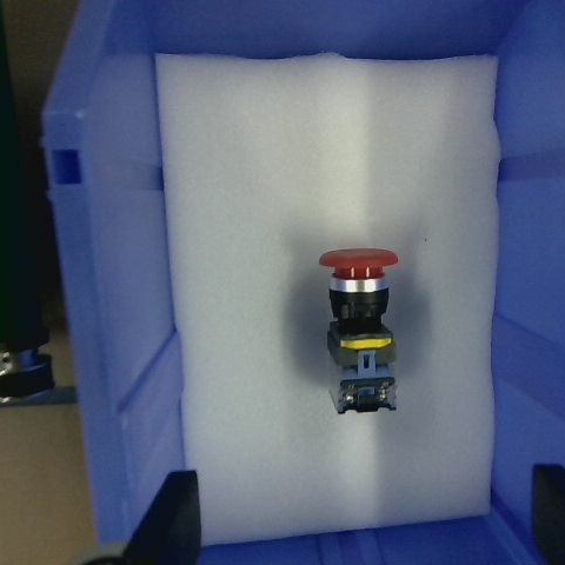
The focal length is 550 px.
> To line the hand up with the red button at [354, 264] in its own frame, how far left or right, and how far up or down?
The gripper should go 0.004m right and 0.055m up.
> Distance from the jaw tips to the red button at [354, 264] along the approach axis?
0.112m or so.
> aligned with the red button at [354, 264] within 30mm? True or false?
False.
